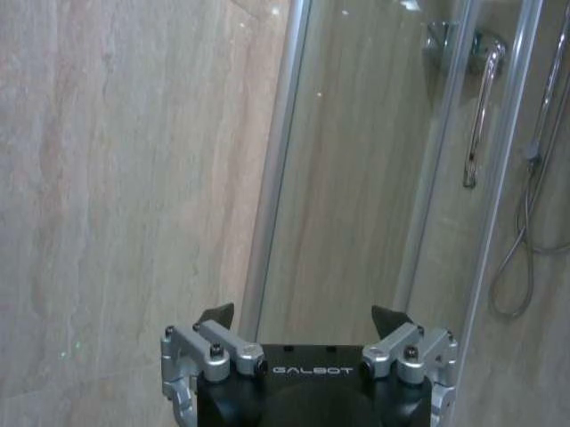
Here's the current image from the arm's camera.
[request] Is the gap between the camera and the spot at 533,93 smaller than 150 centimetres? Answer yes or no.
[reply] yes
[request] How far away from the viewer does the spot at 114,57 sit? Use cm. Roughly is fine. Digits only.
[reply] 49
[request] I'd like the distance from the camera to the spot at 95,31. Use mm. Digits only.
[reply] 472
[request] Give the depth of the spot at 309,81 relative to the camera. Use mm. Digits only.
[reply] 692
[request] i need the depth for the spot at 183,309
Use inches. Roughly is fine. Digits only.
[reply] 26
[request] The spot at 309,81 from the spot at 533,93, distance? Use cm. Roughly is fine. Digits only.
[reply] 90
